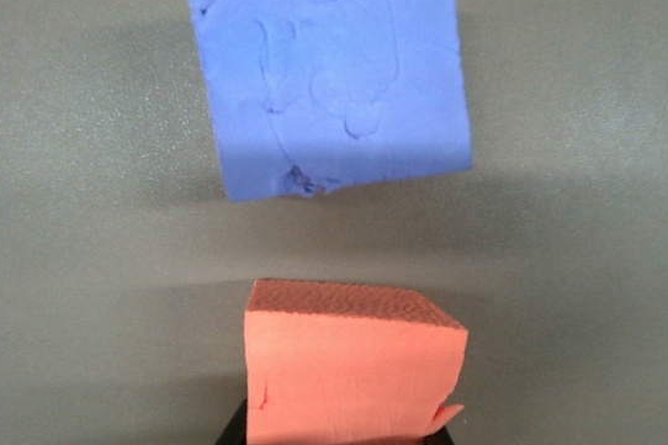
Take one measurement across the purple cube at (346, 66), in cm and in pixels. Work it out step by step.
Real size ≈ 6.1 cm
Edges: (205, 83), (460, 54)
Size in pixels = √((460 - 205)² + (83 - 54)²) = 257 px
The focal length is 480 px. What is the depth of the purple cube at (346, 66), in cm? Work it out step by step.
Distance from the camera = focal length · real size / size in pixels = 480 · 6.1 / 257 = 11.4 cm
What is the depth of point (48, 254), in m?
0.166
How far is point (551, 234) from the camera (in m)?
0.190
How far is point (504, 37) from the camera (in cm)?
17.4
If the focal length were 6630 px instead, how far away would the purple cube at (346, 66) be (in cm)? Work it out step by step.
Distance from the camera = focal length · real size / size in pixels = 6630 · 6.1 / 257 = 157.4 cm
